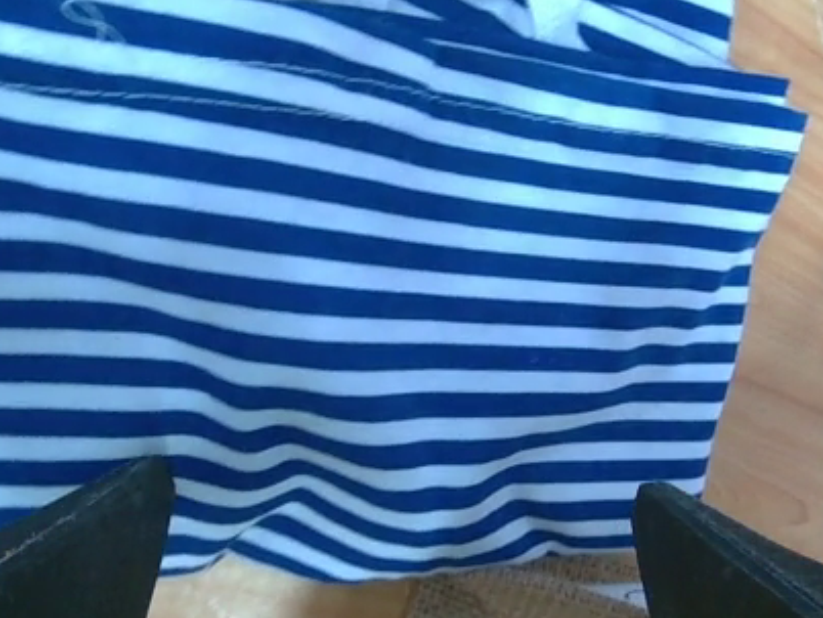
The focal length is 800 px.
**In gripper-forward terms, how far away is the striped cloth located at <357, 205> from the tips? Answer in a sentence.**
The fingertips would come level with the striped cloth located at <357, 205> after a forward move of 5 cm.

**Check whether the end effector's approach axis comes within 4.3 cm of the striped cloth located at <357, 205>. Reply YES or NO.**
YES.

